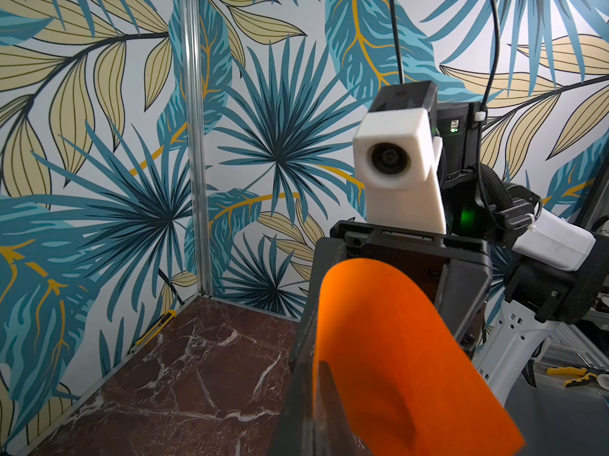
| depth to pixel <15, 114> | 404 millimetres |
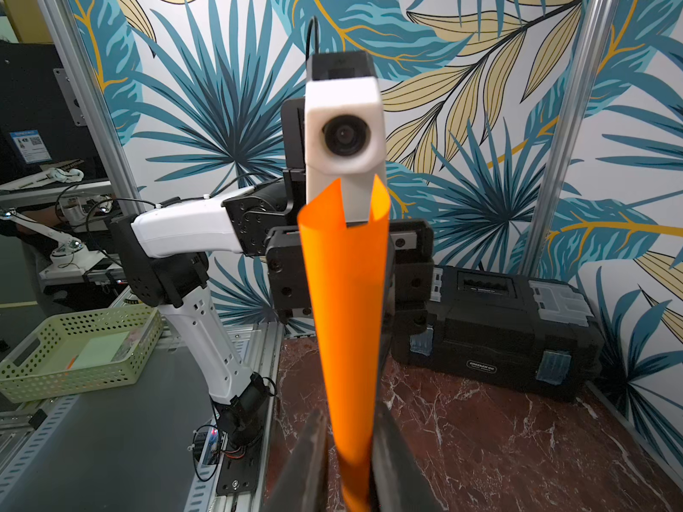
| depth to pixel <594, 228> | 632 millimetres |
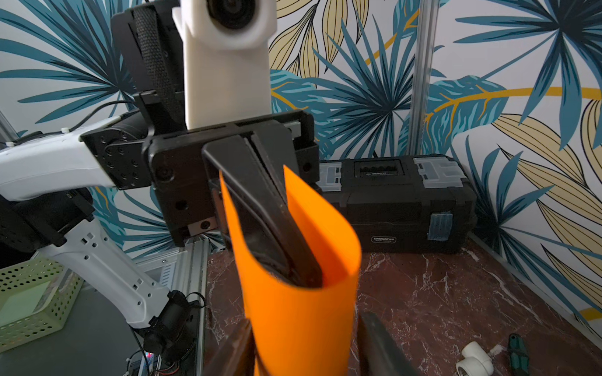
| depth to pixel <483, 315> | 512 millimetres |
